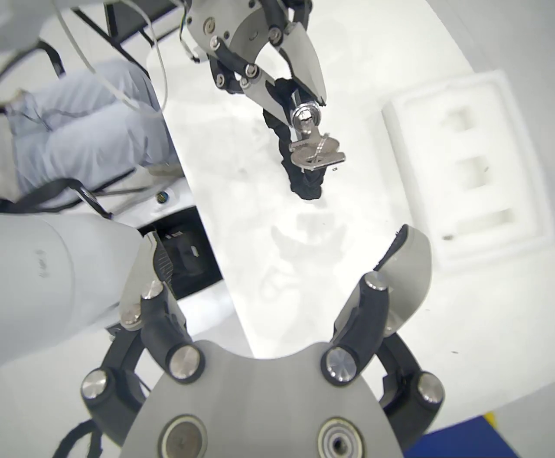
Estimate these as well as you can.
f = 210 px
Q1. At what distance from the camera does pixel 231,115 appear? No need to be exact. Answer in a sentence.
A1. From where the picture was taken, pixel 231,115 is about 437 millimeters away.

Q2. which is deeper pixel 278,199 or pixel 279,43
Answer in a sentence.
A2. Comparing pixel 279,43 and pixel 278,199, the more distant object is pixel 278,199.

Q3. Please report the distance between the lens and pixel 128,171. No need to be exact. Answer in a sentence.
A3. Judging by eye, pixel 128,171 is 680 millimeters from the camera.

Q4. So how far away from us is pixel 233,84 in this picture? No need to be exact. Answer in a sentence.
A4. The distance between the camera and pixel 233,84 comes out to 162 millimeters.

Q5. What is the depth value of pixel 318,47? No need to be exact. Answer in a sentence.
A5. The distance between the lens and pixel 318,47 is 407 millimeters.

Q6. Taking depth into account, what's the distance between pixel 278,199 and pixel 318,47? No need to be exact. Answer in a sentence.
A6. As the crow flies, pixel 278,199 to pixel 318,47 is 322 millimeters.

